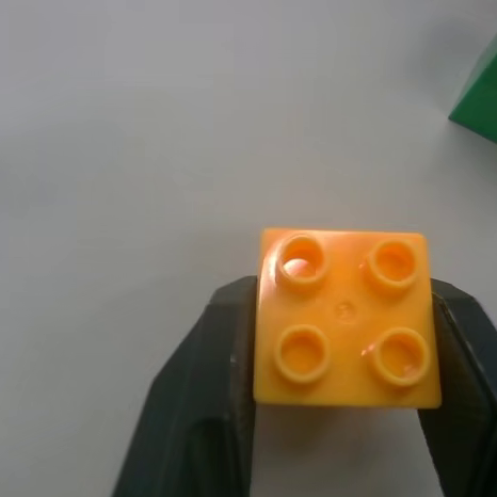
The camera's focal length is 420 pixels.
Looking at this photo, what's the depth of the cube at pixel (346, 318)? Report lengths in centimeters.
7.9 cm from the camera.
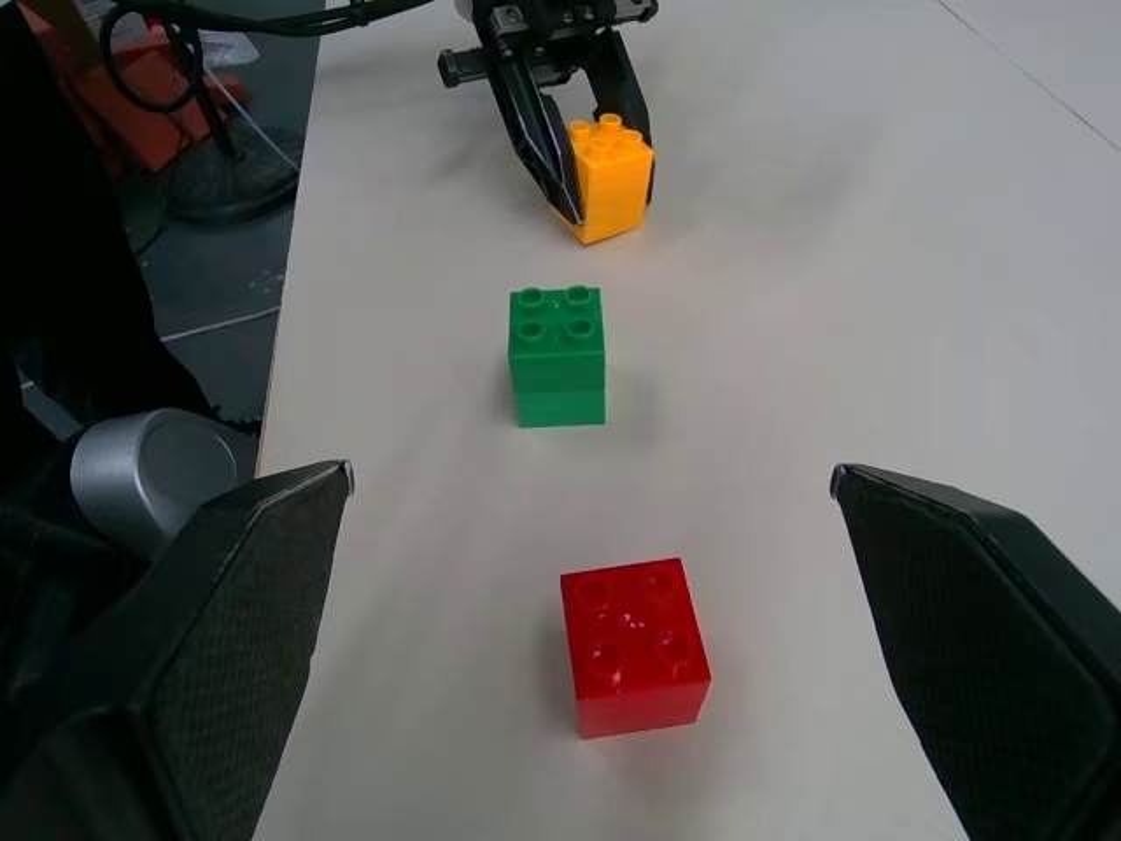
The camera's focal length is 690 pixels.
Looking at this photo, what's the depth of the green cube at pixel (557, 356)? Report lengths in centimeters.
21.3 cm from the camera.
